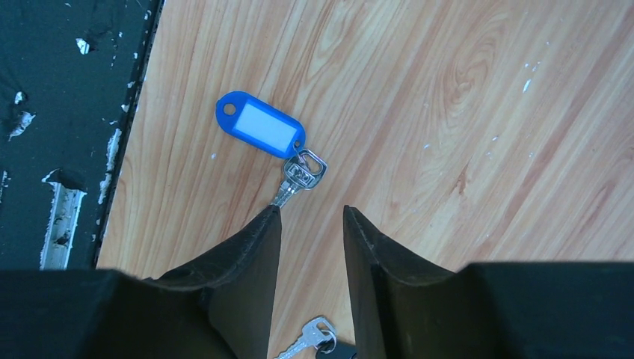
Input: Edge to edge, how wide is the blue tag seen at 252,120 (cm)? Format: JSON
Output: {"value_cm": 2}
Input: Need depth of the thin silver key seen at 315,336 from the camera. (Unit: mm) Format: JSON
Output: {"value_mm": 236}
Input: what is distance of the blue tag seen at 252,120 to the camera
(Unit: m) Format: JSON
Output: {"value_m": 0.16}
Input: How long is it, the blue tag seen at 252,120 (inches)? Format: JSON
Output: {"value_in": 2}
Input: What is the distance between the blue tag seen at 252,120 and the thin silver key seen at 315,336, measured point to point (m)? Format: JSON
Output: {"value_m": 0.17}
